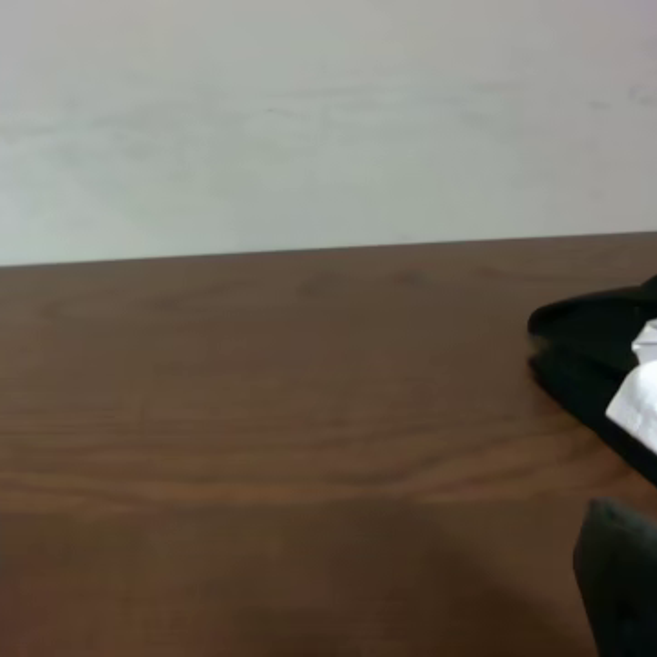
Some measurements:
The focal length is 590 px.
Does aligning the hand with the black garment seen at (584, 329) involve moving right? yes
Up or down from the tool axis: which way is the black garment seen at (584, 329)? down
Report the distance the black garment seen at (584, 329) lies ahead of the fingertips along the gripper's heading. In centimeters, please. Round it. roughly 28 cm
